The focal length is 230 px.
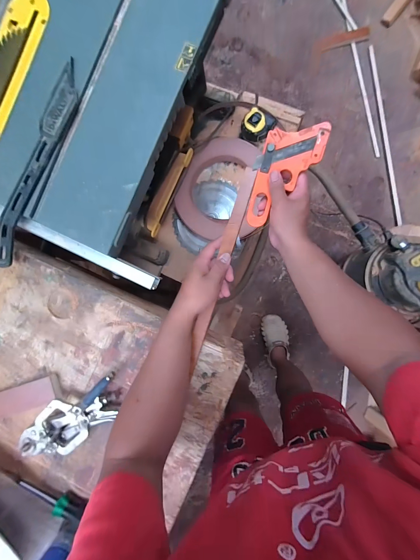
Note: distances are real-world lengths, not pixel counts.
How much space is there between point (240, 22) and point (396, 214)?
1338mm

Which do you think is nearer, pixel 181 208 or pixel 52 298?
pixel 52 298

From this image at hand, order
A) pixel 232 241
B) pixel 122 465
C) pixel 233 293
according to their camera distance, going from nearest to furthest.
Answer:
pixel 122 465 → pixel 232 241 → pixel 233 293

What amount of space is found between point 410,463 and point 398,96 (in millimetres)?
1651

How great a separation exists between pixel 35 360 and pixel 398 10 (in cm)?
205.3

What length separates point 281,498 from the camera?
29.4 centimetres

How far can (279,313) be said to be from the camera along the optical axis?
1251 mm

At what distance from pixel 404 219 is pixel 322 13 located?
3.673 feet

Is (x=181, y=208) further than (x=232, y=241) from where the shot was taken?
Yes

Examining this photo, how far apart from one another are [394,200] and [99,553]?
1545 millimetres

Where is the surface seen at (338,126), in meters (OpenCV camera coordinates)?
(0.661, -0.793, 1.196)

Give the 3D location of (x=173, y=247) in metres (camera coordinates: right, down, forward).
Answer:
(-0.117, -0.105, 0.738)

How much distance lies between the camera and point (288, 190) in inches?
15.36

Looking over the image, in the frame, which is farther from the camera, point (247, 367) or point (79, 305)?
point (247, 367)

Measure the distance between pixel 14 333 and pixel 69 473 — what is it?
0.940 feet

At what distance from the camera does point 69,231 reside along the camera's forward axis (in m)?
0.441

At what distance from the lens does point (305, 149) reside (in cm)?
37.7

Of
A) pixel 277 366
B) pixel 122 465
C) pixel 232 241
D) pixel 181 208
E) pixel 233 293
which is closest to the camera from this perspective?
pixel 122 465

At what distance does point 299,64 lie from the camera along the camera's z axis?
125.6 cm

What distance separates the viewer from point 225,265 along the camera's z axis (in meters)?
0.383

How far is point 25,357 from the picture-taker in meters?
0.457

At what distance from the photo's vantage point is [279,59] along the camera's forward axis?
1245 mm

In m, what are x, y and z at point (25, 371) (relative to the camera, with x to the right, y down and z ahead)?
(-0.364, 0.181, 0.458)
